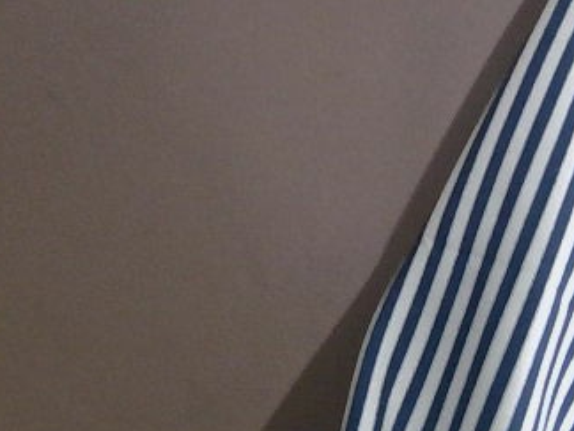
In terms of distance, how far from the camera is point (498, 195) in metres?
0.195

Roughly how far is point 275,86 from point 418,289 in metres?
0.060

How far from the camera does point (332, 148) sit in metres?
0.200

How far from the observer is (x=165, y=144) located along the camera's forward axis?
0.196 meters

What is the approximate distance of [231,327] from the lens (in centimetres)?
19.3

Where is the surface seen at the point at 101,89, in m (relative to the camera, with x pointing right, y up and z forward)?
(-0.043, 0.029, 0.196)

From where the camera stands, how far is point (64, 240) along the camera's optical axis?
192 millimetres

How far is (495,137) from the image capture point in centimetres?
19.8

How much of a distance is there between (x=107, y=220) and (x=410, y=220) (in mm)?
72

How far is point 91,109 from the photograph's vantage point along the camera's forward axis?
0.195 meters

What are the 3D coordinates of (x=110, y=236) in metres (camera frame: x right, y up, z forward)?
(-0.041, -0.005, 0.193)

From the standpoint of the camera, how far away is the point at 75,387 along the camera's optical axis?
0.620ft

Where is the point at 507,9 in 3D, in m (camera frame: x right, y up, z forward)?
(0.055, 0.051, 0.207)

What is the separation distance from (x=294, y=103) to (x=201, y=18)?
1.18 inches

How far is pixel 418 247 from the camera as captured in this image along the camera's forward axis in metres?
0.195

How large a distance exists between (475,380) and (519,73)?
0.247ft

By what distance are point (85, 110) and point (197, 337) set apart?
5.9 cm

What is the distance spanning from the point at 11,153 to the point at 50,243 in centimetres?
2.3
